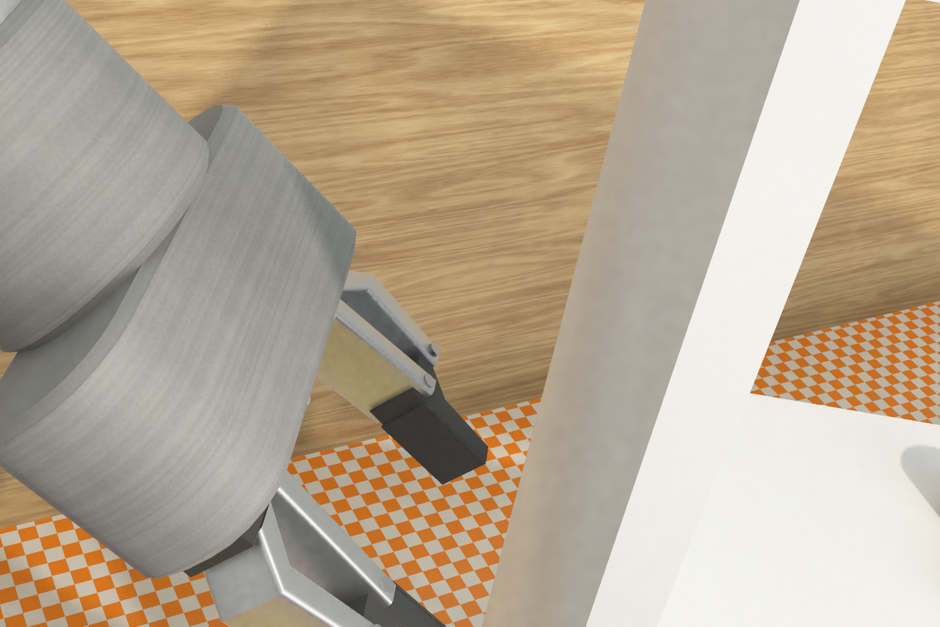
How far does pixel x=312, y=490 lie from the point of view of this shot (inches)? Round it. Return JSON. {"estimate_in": 27}
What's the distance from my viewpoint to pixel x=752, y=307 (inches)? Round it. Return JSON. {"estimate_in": 9}
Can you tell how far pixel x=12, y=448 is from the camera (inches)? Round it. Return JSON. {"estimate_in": 10}
